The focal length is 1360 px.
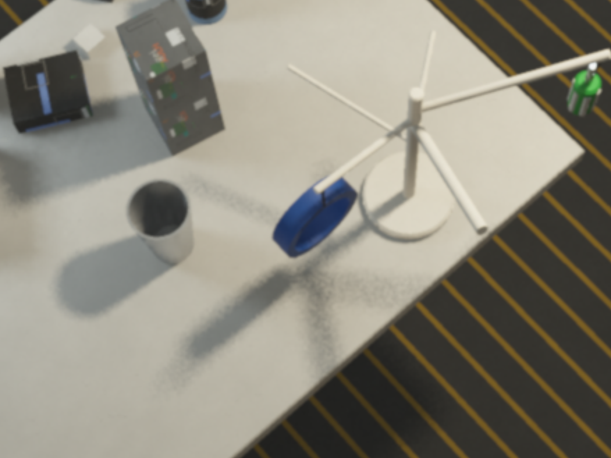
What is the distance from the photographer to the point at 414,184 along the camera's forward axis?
149.1 centimetres

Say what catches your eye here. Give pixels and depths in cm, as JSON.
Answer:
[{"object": "block", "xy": [91, 41], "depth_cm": 160.7}]

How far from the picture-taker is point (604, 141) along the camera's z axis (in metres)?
2.271

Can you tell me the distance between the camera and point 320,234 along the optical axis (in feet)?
4.677

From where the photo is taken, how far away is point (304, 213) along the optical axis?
134.5cm

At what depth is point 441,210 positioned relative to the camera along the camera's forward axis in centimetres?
152.0

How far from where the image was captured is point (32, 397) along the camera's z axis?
58.40 inches

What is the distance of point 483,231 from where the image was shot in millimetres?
1251

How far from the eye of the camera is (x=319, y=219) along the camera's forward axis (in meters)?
1.430
